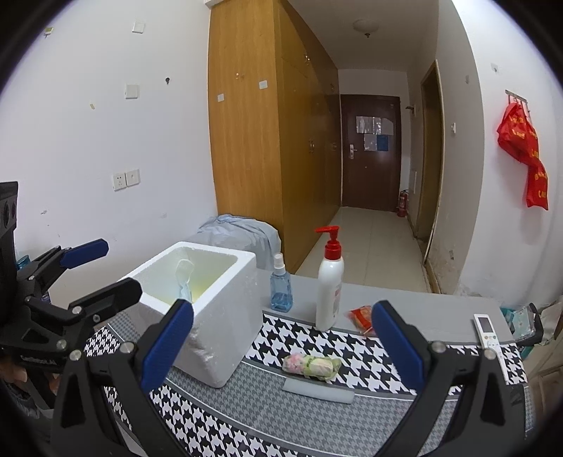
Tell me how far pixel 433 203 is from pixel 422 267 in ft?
2.966

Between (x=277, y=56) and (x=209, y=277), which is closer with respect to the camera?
(x=209, y=277)

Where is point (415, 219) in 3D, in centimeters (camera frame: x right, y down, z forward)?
(179.9, -26.8, 249.0)

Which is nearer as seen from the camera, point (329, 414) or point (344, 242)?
point (329, 414)

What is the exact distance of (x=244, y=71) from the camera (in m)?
1.151

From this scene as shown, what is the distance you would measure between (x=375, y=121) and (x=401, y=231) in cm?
188.8

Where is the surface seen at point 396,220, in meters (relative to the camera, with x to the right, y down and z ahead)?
(1.791, -0.289, 3.018)

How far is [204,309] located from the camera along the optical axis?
22.7cm

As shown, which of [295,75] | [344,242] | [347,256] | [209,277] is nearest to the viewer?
[209,277]

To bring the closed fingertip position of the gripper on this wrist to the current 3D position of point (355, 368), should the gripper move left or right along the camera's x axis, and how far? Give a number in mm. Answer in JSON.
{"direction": "right", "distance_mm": 120}

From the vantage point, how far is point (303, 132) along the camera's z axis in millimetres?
1647

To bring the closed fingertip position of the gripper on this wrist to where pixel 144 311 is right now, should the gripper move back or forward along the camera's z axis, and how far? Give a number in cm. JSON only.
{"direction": "forward", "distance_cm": 10.3}

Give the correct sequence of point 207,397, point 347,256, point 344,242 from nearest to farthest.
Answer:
point 207,397, point 347,256, point 344,242

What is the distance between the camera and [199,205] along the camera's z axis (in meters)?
1.511

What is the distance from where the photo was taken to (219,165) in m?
1.542

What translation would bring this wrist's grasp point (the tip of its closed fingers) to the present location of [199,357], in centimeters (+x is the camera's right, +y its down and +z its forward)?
(-10.4, 11.1, 9.8)

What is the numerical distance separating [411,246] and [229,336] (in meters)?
2.517

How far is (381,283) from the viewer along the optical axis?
168.4 cm

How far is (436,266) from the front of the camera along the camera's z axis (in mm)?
1499

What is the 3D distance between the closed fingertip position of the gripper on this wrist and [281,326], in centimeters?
30.2

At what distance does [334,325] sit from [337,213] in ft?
10.394

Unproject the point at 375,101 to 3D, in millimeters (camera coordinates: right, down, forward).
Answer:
(1563, -2296, 2806)

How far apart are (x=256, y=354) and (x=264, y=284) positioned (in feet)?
0.692

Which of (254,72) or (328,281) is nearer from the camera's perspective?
(328,281)

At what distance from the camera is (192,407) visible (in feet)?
0.753

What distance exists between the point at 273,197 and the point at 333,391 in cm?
132.8

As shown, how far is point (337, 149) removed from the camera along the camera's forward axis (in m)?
3.134
